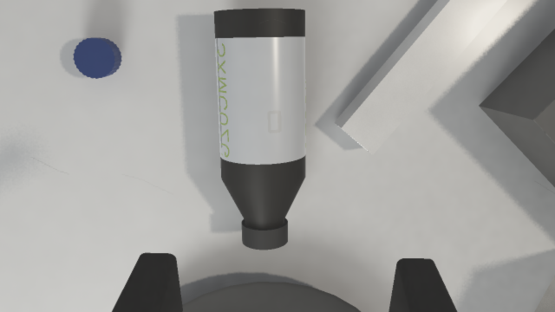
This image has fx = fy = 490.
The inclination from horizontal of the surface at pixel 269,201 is 26 degrees.
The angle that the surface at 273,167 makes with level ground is 9 degrees.
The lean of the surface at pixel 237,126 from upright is 54 degrees.
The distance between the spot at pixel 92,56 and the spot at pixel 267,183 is 128 mm.
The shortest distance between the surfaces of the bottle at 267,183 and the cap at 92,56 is 60 mm.
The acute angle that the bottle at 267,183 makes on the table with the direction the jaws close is 88 degrees.
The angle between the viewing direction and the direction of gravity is 14 degrees.
